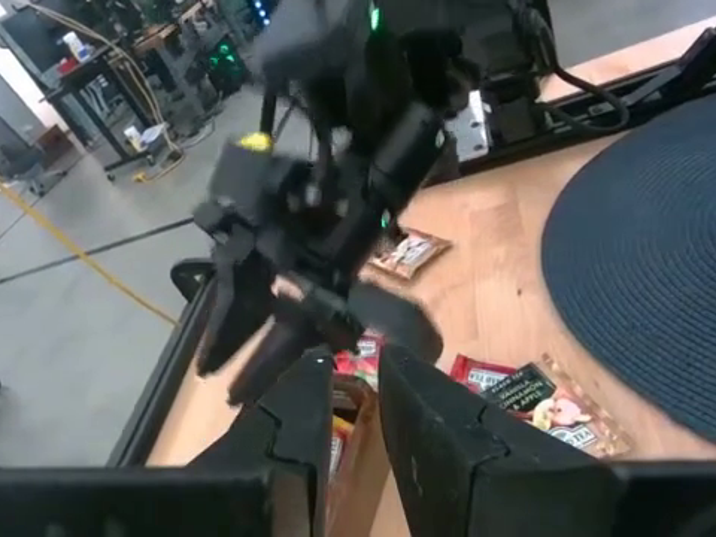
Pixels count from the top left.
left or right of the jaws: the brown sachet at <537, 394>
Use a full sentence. Aligning the TCP with the brown sachet at <537, 394> requires a shift to the right.
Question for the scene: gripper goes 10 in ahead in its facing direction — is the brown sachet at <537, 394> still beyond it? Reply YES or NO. NO
